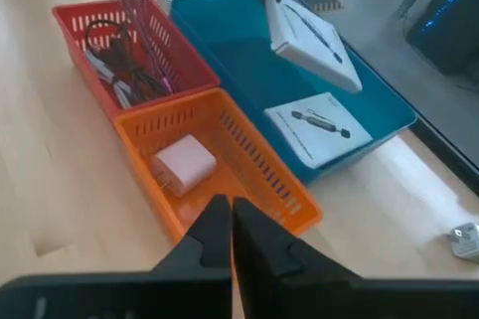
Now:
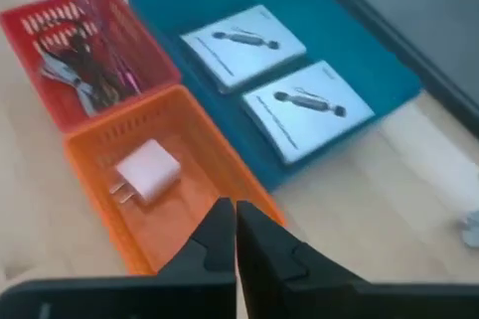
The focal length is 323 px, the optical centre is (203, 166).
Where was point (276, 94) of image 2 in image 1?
[292, 113]
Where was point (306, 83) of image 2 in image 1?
[316, 107]
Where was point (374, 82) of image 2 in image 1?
[373, 113]
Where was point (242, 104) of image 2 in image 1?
[265, 116]
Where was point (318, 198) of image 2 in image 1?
[330, 205]
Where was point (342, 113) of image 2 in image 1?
[347, 135]
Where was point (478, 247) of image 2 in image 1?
[465, 257]
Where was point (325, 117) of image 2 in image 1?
[333, 137]
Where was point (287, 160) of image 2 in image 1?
[306, 166]
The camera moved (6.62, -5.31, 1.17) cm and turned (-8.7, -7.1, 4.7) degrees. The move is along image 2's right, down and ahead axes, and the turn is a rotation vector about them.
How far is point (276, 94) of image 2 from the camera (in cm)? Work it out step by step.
In image 1: (292, 113)
Lens distortion: small
With the camera's turn undone = (292, 113) rotated by (8.7, 7.1, -4.7) degrees = (334, 48)
Parallax in x = 334 - 276 = 58 px
Pixels from centre = 334 - 203 = 131 px
Depth = (focal length * move right - pixels from centre * move ahead) / parallax = (323 * 6.62 - 131 * 1.17) / 58 = (2138.26 - 153.27) / 58 = 1984.99 / 58 = 34.2 cm
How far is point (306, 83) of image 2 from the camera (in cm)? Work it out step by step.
In image 1: (316, 107)
Lens distortion: small
With the camera's turn undone = (316, 107) rotated by (8.7, 7.1, -4.7) degrees = (362, 38)
Parallax in x = 362 - 306 = 56 px
Pixels from centre = 362 - 203 = 159 px
Depth = (focal length * move right - pixels from centre * move ahead) / parallax = (323 * 6.62 - 159 * 1.17) / 56 = (2138.26 - 186.03) / 56 = 1952.23 / 56 = 34.9 cm
